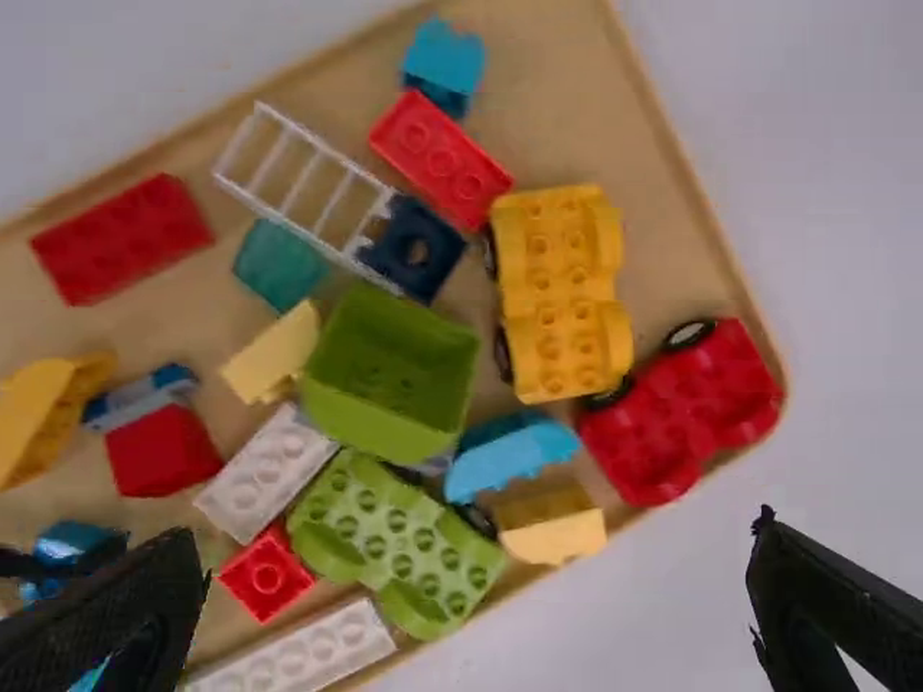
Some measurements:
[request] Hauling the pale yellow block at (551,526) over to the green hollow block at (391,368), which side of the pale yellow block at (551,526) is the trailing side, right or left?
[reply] Right.
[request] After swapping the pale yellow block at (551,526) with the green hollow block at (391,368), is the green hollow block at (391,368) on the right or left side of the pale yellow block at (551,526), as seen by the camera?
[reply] Right.
